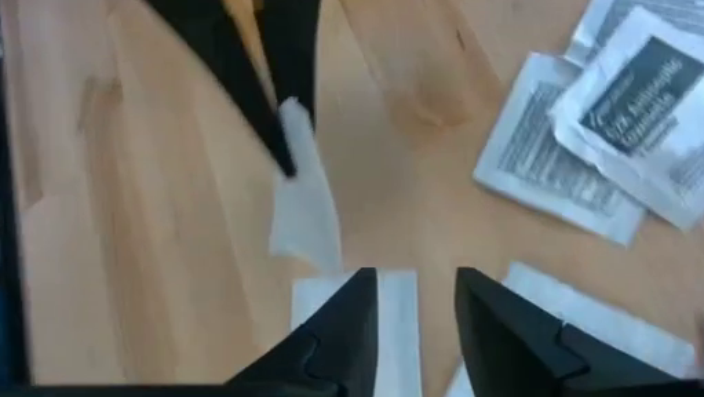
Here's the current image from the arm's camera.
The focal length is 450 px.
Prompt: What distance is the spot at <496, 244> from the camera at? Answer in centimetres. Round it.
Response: 15

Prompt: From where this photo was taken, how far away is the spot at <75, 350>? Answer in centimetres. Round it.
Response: 23

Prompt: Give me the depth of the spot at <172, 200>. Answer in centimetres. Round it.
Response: 23

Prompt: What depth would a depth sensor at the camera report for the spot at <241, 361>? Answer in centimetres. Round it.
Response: 19

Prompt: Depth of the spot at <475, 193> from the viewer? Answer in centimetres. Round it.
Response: 16

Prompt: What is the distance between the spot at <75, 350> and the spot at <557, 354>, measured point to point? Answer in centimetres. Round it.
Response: 25

